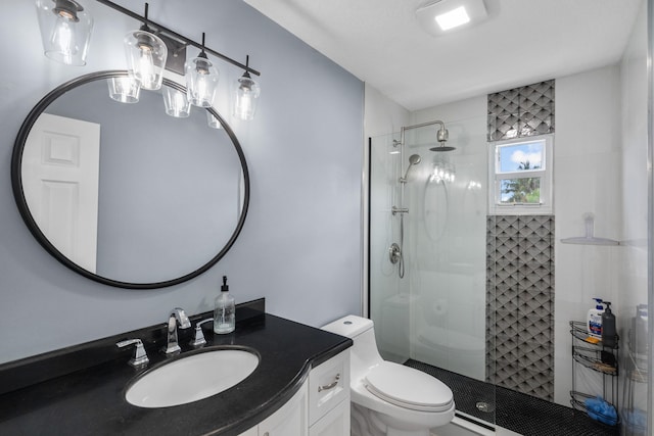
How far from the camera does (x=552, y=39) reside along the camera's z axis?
1838 millimetres

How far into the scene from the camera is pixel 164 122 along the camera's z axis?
48.8 inches

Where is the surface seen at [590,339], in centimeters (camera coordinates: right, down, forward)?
(179, 83, 211)

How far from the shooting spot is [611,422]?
2.03m

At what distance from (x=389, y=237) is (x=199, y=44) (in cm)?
183

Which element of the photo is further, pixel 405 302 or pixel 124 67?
pixel 405 302

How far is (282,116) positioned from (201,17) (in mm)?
571

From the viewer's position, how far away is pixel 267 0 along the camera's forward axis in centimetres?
152

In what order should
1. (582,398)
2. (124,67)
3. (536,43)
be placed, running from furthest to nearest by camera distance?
(582,398) → (536,43) → (124,67)

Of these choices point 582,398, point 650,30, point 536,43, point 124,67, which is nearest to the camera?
point 124,67

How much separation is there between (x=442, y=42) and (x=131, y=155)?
1.81 metres

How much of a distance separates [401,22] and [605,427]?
2.86 metres

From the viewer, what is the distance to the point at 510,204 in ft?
8.43

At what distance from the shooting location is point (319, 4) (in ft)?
5.09

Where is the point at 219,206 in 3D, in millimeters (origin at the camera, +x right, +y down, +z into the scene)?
(-493, -51, 1419)

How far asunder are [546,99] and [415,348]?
2.23 metres

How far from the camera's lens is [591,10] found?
62.2 inches

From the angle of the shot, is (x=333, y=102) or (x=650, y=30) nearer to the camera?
(x=650, y=30)

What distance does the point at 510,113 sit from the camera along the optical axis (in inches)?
102

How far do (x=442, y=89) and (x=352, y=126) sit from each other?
92 centimetres

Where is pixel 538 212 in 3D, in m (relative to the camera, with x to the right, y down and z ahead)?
(1.66, -0.04, 2.44)

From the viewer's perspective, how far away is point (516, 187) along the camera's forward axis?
8.41ft

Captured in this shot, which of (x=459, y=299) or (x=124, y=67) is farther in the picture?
(x=459, y=299)
